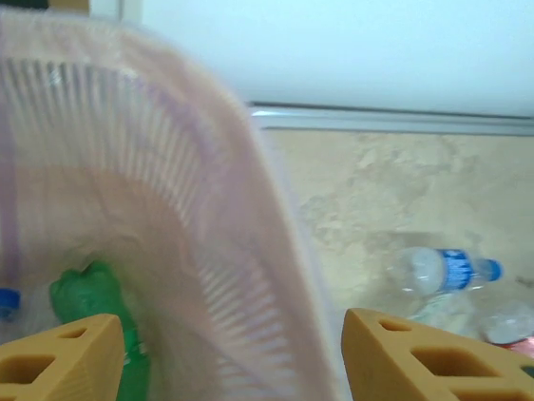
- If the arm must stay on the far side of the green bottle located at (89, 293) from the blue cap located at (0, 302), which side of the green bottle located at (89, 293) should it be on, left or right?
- right
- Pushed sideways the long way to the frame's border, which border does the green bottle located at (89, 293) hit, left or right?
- right
